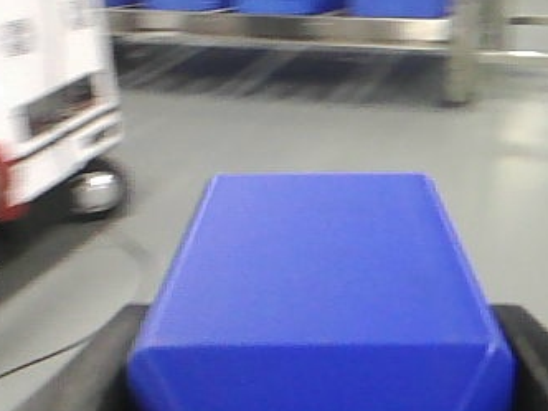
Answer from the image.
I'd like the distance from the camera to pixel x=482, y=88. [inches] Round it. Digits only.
125
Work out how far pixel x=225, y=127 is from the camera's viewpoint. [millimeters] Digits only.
3056
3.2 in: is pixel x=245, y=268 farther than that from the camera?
yep
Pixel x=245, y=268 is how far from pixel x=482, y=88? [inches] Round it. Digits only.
127
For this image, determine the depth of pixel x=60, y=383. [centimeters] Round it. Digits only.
10
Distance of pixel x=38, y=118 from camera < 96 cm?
nope
